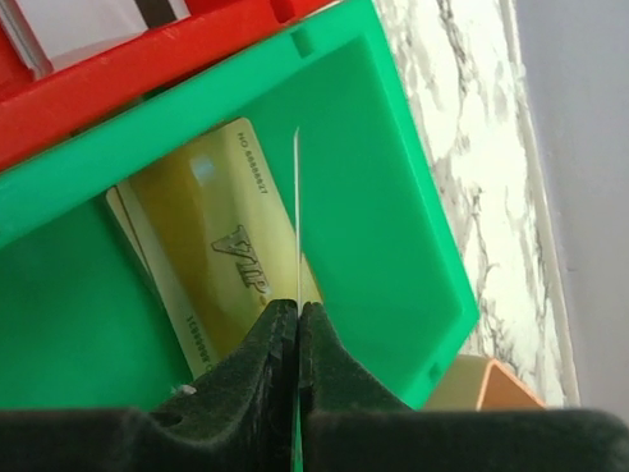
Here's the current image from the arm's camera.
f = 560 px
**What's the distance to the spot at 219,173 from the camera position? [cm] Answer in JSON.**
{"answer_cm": 19.6}

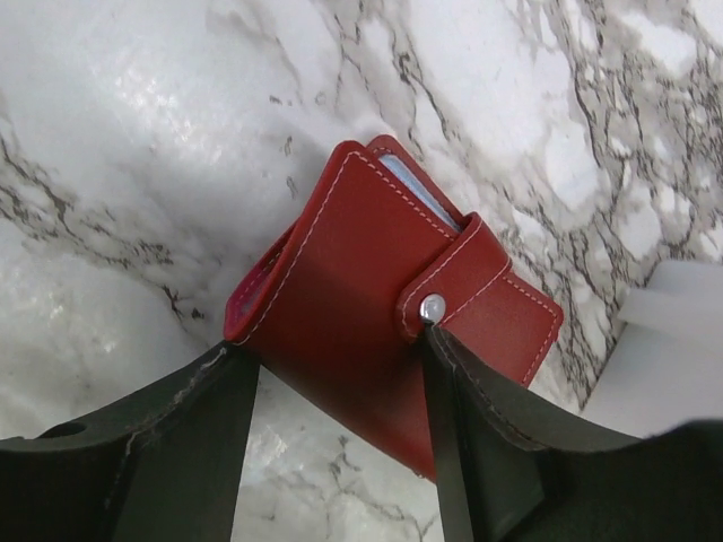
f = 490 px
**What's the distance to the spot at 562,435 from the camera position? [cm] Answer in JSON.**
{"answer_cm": 6.7}

